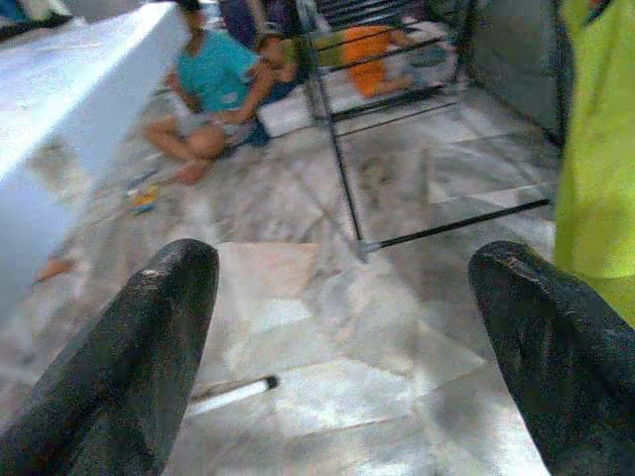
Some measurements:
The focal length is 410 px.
Is point (x=342, y=295) nearer to the camera than point (x=484, y=277), or the other way round?
point (x=484, y=277)
camera to point (x=271, y=332) distance pls
Answer in inches.
36.8 inches
How far apart, point to point, are point (x=550, y=281) and point (x=271, y=332) (inches)?
35.6 inches
Which has more distance from the camera: point (x=41, y=263) or point (x=550, y=281)?
point (x=41, y=263)
Is point (x=483, y=446) out past 10 inches from the camera? Reply YES or NO.
YES
distance from camera to point (x=198, y=325) (inches)?
3.4 inches
Straight-line distance, point (x=484, y=277) to point (x=41, y=263) (inches)?
9.0 inches
